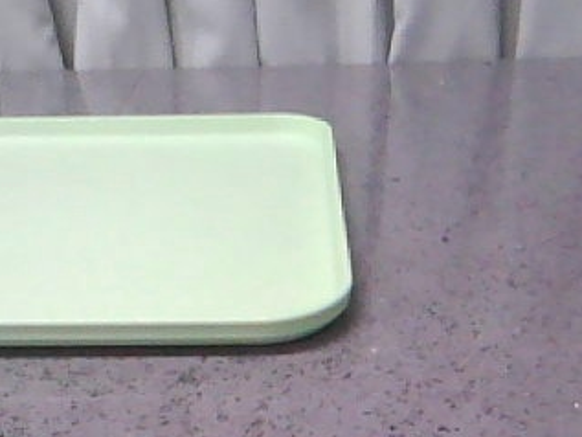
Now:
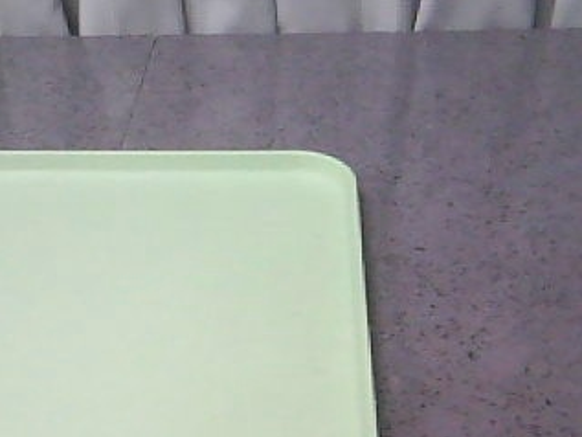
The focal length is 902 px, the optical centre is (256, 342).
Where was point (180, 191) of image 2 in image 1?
[163, 148]
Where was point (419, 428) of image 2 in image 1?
[394, 283]
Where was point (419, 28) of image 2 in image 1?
[393, 59]
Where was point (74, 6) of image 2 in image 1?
[70, 45]
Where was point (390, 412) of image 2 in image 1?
[365, 274]
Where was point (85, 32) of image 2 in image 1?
[79, 66]
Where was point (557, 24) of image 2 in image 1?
[521, 55]
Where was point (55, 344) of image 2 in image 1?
[33, 236]
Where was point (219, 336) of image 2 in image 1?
[196, 230]
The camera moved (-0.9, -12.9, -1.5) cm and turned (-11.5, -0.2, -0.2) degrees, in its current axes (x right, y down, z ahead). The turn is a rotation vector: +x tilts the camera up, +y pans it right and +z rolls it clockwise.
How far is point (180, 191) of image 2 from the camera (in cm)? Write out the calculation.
In image 1: (163, 148)
Lens distortion: small
Without the rotation = (163, 148) rotated by (11.5, 0.2, 0.2) degrees = (161, -53)
Disparity in y = -53 − 191 = -244 px
Pixels from centre = -53 − 342 = -395 px
Depth = (focal length × move down − pixels from centre × move ahead) ÷ disparity = (902 × (-12.9) − (-395) × (-1.5)) ÷ (-244) = (-11635.8 − 592.5) ÷ (-244) = -12228.3 ÷ (-244) = 50.1 cm
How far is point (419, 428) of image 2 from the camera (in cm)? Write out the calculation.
In image 1: (394, 283)
Lens distortion: small
Without the rotation = (394, 283) rotated by (11.5, 0.2, 0.2) degrees = (403, 97)
Disparity in y = 97 − 428 = -331 px
Pixels from centre = 97 − 342 = -245 px
Depth = (focal length × move down − pixels from centre × move ahead) ÷ disparity = (902 × (-12.9) − (-245) × (-1.5)) ÷ (-331) = (-11635.8 − 367.5) ÷ (-331) = -12003.3 ÷ (-331) = 36.3 cm
